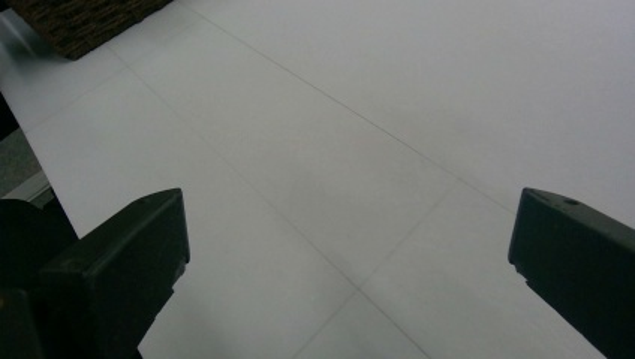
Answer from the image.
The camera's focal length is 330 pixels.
[INFO] the spot at pixel [560, 325] depth from viewpoint (cm): 15.6
[INFO] proximity winner the spot at pixel [144, 177] vs the spot at pixel [430, 190]: spot at pixel [430, 190]
[INFO] depth at the spot at pixel [503, 228] (cm): 18.3
[INFO] estimated depth of the spot at pixel [397, 109] (cm): 23.8
[INFO] the spot at pixel [557, 267] observed depth (cm): 7.6
[INFO] the spot at pixel [578, 186] camera range (cm): 18.8
